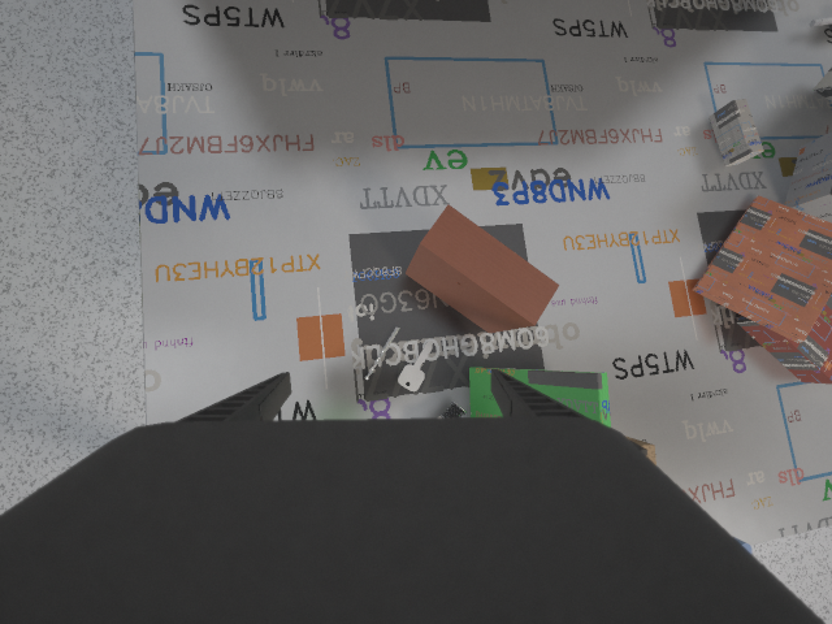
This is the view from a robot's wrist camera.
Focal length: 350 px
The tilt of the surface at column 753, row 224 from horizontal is 25 deg.
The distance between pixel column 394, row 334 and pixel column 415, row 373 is 4 cm.
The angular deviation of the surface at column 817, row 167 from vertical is 0 deg.
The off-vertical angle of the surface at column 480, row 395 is 23 deg.
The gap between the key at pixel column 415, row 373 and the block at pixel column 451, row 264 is 4 cm.
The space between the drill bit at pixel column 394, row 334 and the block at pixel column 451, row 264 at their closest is 5 cm.
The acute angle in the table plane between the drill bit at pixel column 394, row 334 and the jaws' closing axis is 58 deg.
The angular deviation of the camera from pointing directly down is 11 deg.
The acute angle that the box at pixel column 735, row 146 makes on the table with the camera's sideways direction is 77 deg.
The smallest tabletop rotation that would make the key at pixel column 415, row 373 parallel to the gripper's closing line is 58 deg.
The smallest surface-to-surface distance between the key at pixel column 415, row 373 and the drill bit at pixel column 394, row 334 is 2 cm.
